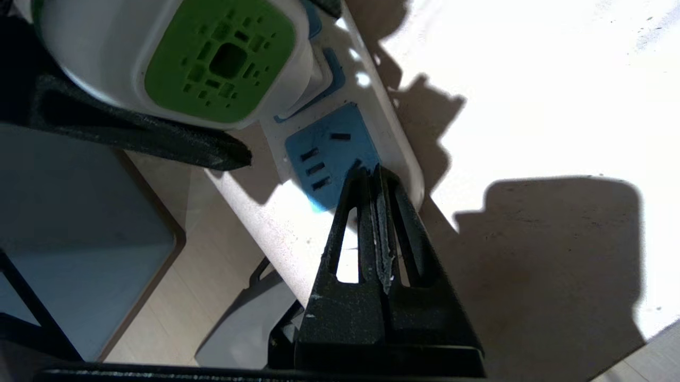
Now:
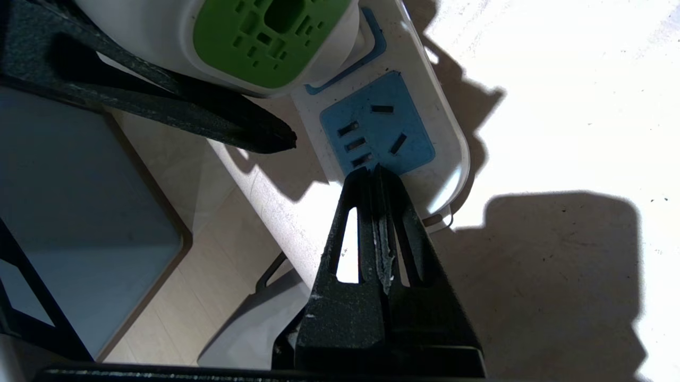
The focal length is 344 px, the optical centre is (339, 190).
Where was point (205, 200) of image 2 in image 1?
[196, 198]
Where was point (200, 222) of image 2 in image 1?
[192, 220]
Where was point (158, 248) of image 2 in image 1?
[151, 247]
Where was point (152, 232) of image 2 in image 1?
[144, 232]
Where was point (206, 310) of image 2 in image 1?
[203, 307]
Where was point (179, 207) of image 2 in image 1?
[171, 205]
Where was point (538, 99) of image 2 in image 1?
[490, 115]
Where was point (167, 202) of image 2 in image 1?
[158, 202]
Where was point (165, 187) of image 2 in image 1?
[155, 186]
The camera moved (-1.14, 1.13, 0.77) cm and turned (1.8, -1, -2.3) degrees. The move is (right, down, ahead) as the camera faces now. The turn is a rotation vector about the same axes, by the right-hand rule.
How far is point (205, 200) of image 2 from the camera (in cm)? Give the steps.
In image 1: (196, 198)
Lens distortion: small
With the camera's turn undone = (196, 198) rotated by (-1.8, 1, 2.3) degrees = (202, 203)
Disparity in x = 202 - 205 = -3 px, too small to triangulate
Depth by eye ≈ 116.7 cm
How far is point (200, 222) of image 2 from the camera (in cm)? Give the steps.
In image 1: (192, 220)
Lens distortion: small
With the camera's turn undone = (192, 220) rotated by (-1.8, 1, 2.3) degrees = (197, 225)
Disparity in x = 197 - 200 = -3 px, too small to triangulate
Depth by eye ≈ 117.3 cm
